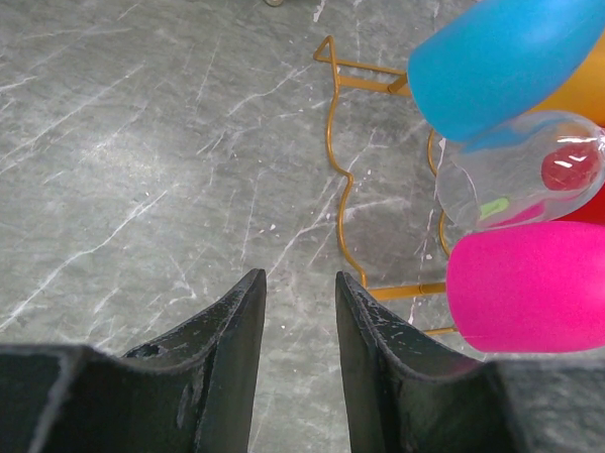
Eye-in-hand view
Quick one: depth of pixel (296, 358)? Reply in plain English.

Estimated at 15.4 in.

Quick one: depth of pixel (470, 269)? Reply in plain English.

Estimated at 9.4 in.

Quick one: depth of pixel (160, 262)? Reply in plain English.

Estimated at 14.1 in.

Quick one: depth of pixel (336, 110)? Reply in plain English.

Estimated at 18.7 in.

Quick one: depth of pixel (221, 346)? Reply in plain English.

Estimated at 3.3 in.

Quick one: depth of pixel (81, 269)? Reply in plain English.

Estimated at 13.0 in.

